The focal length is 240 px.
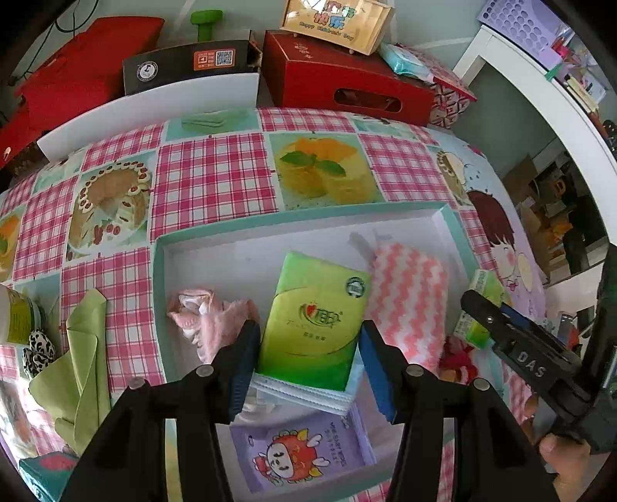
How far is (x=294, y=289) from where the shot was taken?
0.352ft

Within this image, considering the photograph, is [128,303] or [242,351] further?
[128,303]

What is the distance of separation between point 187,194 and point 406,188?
0.247 m

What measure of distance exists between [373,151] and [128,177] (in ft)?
0.959

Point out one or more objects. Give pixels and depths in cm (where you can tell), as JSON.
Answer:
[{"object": "folded green cloth", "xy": [83, 370]}, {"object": "yellow gift box", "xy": [335, 24]}, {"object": "jar", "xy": [17, 317]}, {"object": "crumpled pink cloth", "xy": [210, 317]}, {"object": "black box", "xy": [188, 66]}, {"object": "green tissue pack", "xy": [314, 320], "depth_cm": 10.5}]

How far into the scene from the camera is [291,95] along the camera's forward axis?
309 millimetres

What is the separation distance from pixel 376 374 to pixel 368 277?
5.0cm

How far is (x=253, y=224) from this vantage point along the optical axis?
180 millimetres

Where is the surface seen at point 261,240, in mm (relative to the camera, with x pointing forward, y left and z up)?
(195, 39, 21)

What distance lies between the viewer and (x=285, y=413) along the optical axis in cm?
15.4

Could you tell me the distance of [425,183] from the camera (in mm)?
276

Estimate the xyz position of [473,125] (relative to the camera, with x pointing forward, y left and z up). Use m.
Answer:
(0.694, -0.713, 0.602)

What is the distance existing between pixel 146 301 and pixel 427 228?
0.948ft

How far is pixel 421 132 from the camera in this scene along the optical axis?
32.5cm

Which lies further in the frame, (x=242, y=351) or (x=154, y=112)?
(x=154, y=112)

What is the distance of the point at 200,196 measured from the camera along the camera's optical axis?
7.92 inches

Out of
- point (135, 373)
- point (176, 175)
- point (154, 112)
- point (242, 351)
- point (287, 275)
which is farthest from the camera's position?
point (154, 112)

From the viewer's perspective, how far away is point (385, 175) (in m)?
0.262
